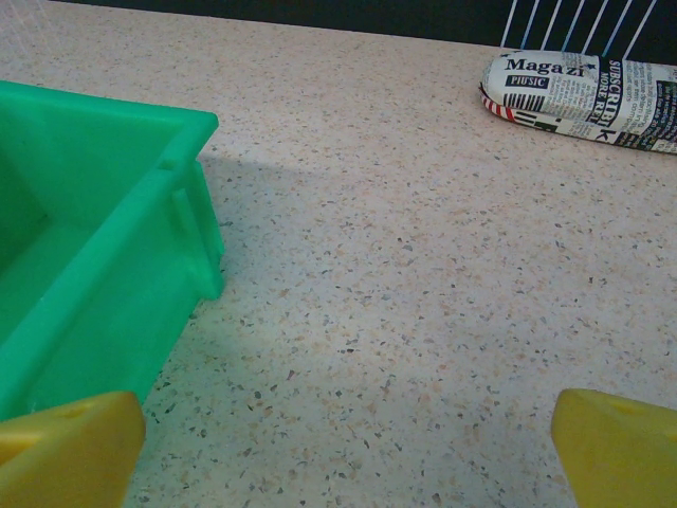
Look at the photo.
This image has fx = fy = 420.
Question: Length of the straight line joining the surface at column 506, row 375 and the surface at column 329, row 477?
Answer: approximately 85mm

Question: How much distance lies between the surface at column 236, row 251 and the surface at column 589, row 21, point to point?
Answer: approximately 376mm

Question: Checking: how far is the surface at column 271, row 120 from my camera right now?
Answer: approximately 302mm

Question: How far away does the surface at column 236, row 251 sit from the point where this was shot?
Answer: approximately 219mm

